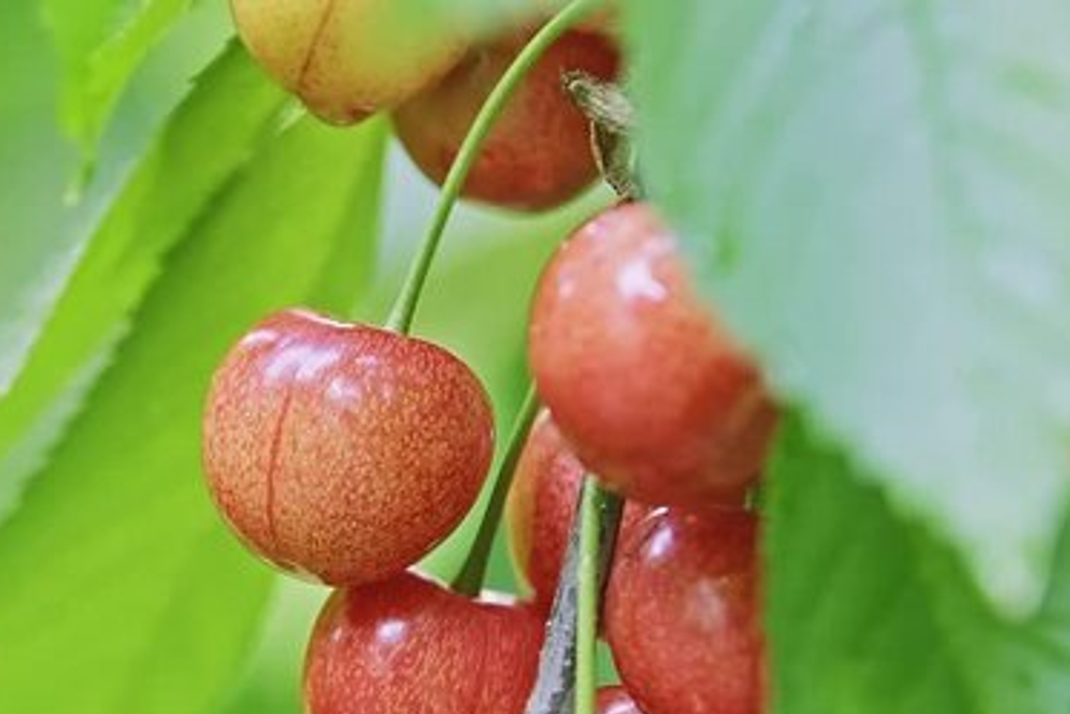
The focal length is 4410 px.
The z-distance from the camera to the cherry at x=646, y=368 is 29.5cm.
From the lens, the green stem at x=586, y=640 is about 32.4cm away.
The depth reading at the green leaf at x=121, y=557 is 40.3cm.
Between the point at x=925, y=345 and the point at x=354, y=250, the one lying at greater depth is the point at x=354, y=250.
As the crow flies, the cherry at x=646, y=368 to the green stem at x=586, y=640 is 3.5cm.
